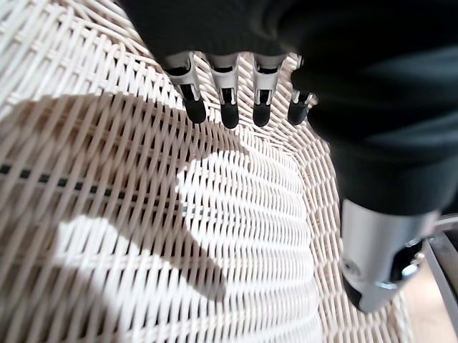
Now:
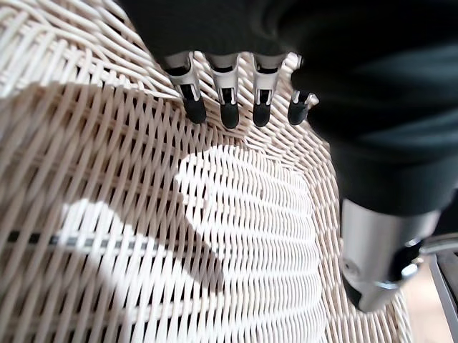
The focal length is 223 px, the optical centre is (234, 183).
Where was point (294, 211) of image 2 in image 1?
[291, 217]
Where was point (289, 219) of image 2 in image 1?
[286, 225]
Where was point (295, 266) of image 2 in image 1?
[294, 274]
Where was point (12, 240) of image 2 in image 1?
moved
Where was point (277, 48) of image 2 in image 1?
on the gripper
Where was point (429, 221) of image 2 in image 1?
on the gripper
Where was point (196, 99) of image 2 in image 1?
on the gripper
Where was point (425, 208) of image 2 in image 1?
on the gripper
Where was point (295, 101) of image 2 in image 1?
on the gripper
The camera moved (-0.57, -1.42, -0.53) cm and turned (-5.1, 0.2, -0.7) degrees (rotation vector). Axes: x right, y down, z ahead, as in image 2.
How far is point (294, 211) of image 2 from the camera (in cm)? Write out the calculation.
Match in image 1: (291, 217)
Lens distortion: small
With the camera's turn undone = (291, 217) rotated by (5.1, -0.2, 0.7) degrees = (289, 198)
Shift in y = 198 − 211 = -13 px
Pixels from centre = 198 − 183 = 15 px
Depth = (focal length × move down − pixels from centre × move ahead) ÷ shift = (223 × (-1.42) − 15 × (-0.53)) ÷ (-13) = (-316.66 − (-7.95)) ÷ (-13) = -308.71 ÷ (-13) = 23.7 cm
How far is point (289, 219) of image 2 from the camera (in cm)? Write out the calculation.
Match in image 1: (286, 225)
Lens distortion: small
With the camera's turn undone = (286, 225) rotated by (5.1, -0.2, 0.7) degrees = (284, 205)
Shift in y = 205 − 219 = -14 px
Pixels from centre = 205 − 183 = 22 px
Depth = (focal length × move down − pixels from centre × move ahead) ÷ shift = (223 × (-1.42) − 22 × (-0.53)) ÷ (-14) = (-316.66 − (-11.66)) ÷ (-14) = -305 ÷ (-14) = 21.8 cm
